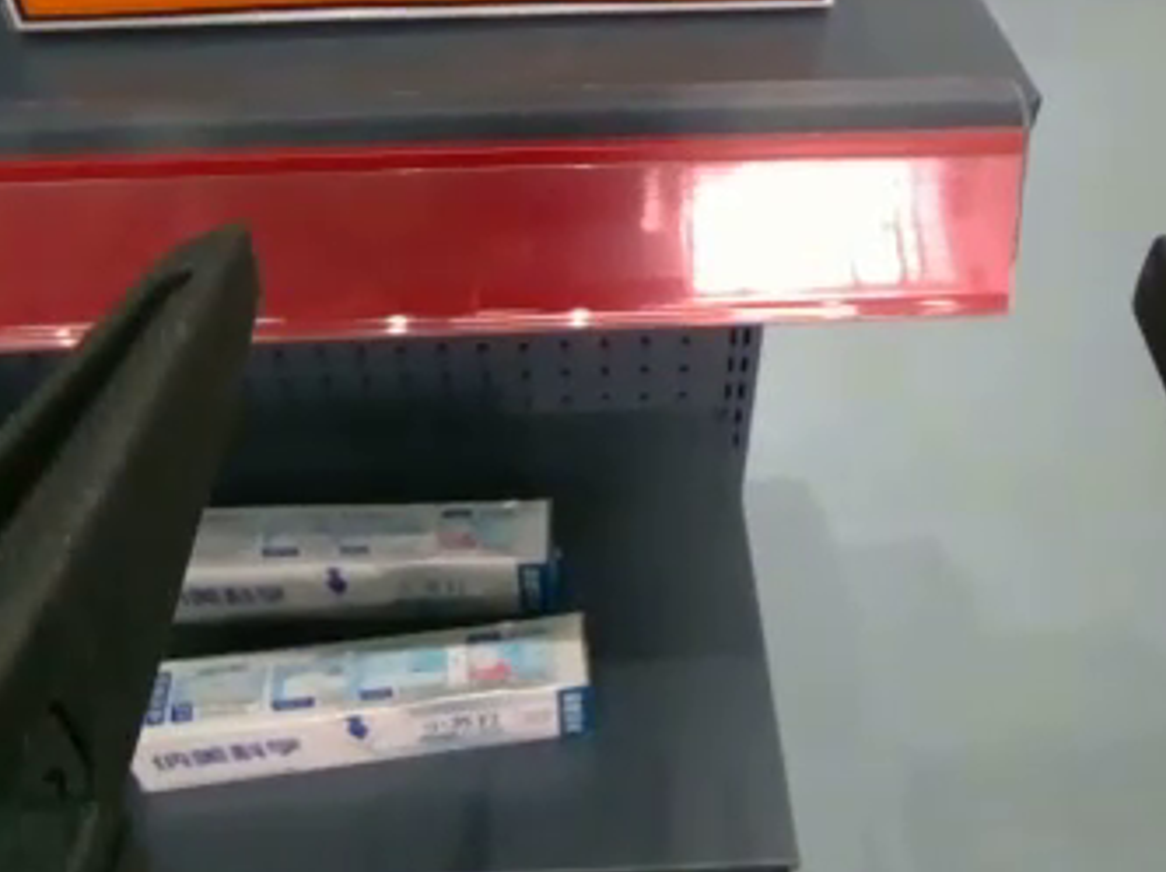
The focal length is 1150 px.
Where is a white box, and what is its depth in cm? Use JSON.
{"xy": [306, 709], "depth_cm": 55.7}
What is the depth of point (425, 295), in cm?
25.5
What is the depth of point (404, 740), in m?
0.581
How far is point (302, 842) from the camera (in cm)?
55.6
